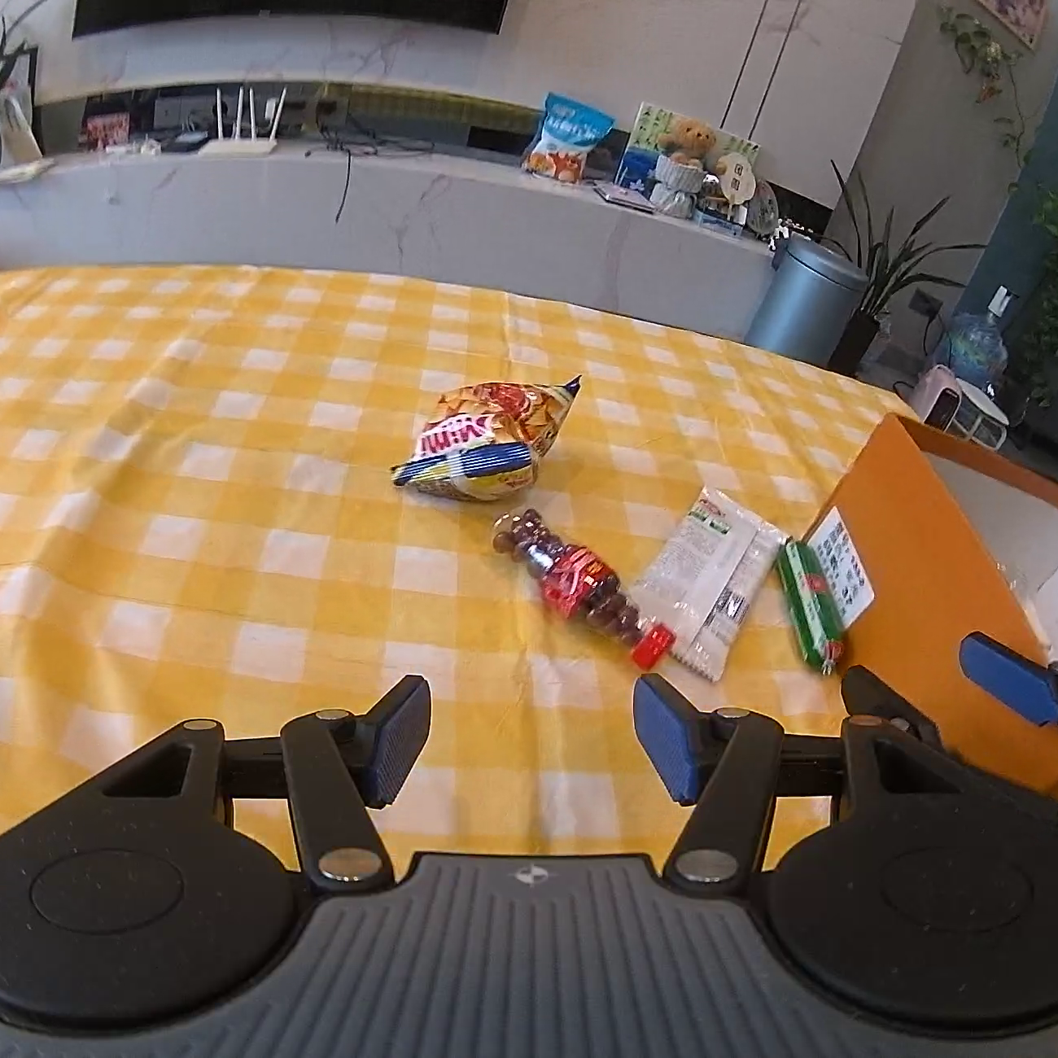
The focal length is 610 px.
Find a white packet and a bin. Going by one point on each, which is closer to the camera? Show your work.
White packet: pixel (711, 576), depth ≈ 30.5 cm
Bin: pixel (804, 301), depth ≈ 136.0 cm
Compare the depths: 30.5 < 136.0
Closer to the camera: white packet
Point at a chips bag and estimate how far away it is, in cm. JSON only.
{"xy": [483, 444], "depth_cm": 27.8}
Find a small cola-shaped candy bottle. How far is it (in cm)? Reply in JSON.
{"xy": [575, 583], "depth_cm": 26.0}
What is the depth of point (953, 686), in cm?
20.9
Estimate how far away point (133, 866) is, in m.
0.051
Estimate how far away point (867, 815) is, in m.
0.063
